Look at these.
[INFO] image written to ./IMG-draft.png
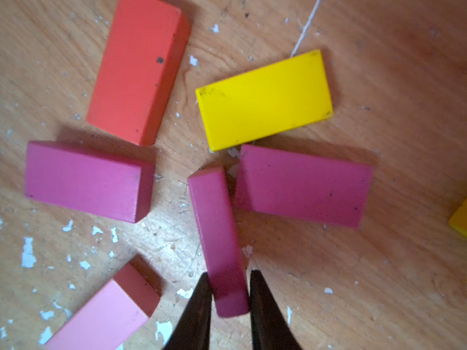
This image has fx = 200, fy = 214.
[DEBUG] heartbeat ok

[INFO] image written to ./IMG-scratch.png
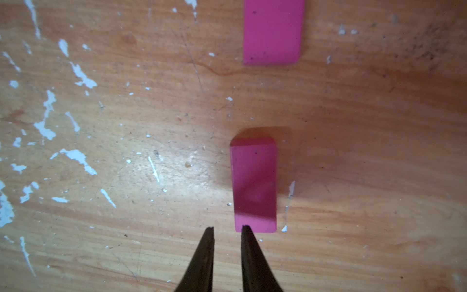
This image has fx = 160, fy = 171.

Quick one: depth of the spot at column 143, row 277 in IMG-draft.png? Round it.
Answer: Maybe 12cm.
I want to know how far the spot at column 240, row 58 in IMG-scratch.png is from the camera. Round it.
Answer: Its depth is about 10cm.
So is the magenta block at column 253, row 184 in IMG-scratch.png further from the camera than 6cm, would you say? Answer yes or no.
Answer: Yes
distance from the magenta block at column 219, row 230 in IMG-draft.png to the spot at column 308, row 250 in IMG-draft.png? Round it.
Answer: I get 6cm.
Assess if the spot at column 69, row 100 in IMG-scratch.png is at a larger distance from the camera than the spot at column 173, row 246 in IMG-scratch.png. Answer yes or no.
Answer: No
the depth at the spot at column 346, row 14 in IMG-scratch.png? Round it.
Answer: 9cm.
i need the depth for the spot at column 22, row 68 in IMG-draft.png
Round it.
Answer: Depth: 11cm.
